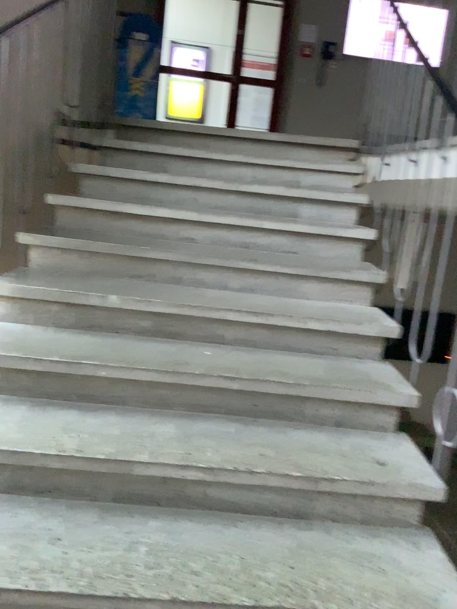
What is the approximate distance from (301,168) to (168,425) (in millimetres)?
1942

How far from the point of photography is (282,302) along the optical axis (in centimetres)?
211

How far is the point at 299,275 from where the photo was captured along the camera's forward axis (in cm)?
234

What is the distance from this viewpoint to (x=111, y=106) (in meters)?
4.71

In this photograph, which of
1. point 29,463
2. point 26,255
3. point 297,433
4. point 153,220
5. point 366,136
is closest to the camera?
point 29,463

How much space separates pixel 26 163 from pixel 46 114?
60 centimetres

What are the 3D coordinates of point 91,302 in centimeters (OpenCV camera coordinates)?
(-53, -1, 203)

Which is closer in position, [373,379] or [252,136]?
[373,379]

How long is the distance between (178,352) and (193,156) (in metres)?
1.61

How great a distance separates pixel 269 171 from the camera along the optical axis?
3.06m

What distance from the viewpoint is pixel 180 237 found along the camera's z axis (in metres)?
2.50

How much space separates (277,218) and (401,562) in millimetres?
1696

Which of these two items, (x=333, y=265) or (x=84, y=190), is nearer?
(x=333, y=265)

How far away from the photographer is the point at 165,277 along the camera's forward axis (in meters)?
2.27

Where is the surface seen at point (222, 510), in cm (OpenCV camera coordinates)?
(-2, 60, 155)

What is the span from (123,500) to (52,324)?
0.77 metres

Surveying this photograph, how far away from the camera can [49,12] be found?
3.36m

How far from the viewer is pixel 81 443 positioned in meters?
1.54

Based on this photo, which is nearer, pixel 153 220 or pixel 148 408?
pixel 148 408

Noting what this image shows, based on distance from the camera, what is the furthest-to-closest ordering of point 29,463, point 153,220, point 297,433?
point 153,220 > point 297,433 > point 29,463

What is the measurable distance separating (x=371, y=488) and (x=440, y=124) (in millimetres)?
2032

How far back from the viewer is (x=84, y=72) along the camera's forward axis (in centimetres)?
434

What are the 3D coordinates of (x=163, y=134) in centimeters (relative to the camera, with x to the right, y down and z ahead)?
(-41, -107, 327)
